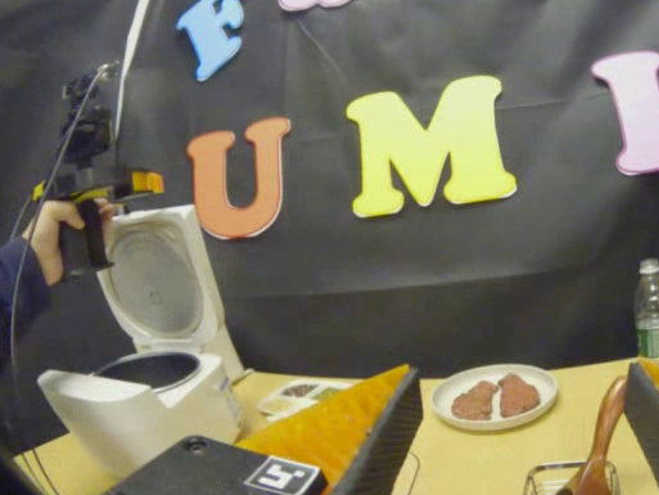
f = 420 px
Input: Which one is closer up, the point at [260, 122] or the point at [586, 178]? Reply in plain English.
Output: Checking the point at [260, 122] against the point at [586, 178], the one with less depth is the point at [586, 178].
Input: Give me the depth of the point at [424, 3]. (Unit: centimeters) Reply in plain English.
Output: The camera depth at the point at [424, 3] is 78.1 cm.
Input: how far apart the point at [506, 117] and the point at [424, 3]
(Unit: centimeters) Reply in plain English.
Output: Going straight from the point at [506, 117] to the point at [424, 3] covers 38.2 cm.
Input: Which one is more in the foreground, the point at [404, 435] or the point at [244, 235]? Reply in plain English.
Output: Of the point at [244, 235] and the point at [404, 435], the one nearer the lens is the point at [404, 435].
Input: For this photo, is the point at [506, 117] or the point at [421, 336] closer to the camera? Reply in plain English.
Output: Comparing how far the point at [506, 117] and the point at [421, 336] are from the camera, the nearer is the point at [506, 117].
